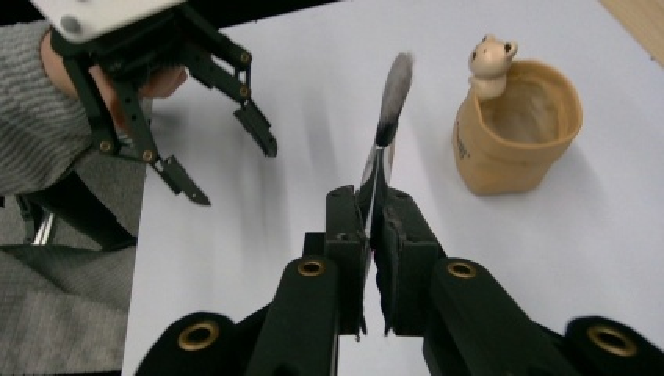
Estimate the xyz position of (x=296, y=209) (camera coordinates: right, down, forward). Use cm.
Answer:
(-3.0, 1.9, 29.8)

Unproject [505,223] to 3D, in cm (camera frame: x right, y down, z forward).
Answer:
(13.5, 2.7, 26.4)

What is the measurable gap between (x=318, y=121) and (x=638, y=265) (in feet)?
0.909

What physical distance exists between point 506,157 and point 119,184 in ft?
4.176

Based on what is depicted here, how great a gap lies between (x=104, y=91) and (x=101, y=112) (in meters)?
0.017

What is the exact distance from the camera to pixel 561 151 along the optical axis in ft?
0.705

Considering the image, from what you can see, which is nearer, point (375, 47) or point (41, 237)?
point (375, 47)

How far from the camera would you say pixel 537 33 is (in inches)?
13.92

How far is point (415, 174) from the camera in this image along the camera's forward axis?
0.296m

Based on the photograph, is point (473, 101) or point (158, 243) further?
point (158, 243)

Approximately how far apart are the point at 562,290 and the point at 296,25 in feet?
1.252

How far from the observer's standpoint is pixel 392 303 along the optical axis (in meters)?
0.079

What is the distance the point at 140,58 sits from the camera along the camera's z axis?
20.5cm

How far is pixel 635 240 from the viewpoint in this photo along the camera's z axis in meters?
0.243

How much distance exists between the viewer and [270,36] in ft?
1.348

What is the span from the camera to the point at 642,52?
323mm
